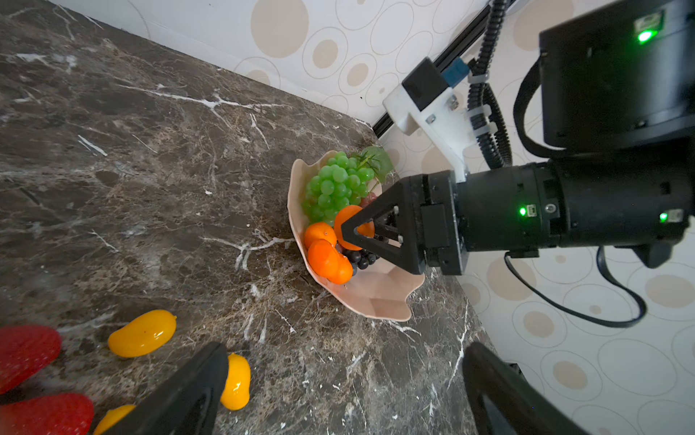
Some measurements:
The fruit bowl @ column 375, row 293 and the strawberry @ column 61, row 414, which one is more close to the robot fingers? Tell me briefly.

The strawberry is nearest.

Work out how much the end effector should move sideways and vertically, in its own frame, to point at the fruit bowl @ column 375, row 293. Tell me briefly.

You'd move 0.047 m right and 0.164 m down.

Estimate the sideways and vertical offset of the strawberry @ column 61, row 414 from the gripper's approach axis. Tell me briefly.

The gripper should go 0.165 m left and 0.072 m down.

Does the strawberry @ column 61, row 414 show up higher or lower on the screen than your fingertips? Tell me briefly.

In the photo, the strawberry @ column 61, row 414 appears lower than the fingertips.

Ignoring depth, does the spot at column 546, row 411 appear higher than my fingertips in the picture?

No.

